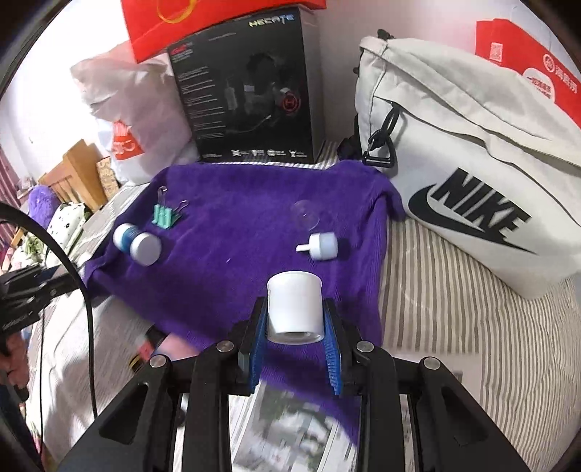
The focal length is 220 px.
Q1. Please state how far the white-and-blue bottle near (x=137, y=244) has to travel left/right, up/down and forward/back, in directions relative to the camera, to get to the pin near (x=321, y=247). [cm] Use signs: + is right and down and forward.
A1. 19.7, 0.3, -1.5

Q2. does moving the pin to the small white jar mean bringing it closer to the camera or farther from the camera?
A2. closer

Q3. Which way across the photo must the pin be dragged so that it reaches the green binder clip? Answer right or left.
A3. left

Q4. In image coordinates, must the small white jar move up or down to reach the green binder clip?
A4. up

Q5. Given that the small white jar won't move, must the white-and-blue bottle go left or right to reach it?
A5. right

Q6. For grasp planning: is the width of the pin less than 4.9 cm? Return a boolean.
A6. True

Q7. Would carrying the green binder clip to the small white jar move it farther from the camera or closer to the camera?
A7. closer

